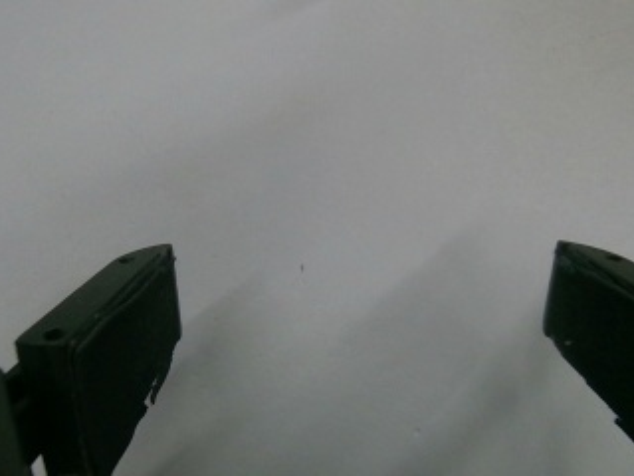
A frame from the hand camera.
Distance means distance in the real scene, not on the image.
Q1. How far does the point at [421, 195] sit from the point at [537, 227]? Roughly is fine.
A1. About 36 millimeters

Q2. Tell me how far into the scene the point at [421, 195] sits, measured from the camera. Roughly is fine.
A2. About 134 millimeters

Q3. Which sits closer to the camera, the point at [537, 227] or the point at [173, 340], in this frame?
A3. The point at [173, 340]

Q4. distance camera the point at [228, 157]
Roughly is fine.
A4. About 139 millimeters

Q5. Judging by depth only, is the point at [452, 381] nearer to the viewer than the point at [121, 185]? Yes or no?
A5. Yes

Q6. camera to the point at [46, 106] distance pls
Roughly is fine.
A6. About 147 millimeters

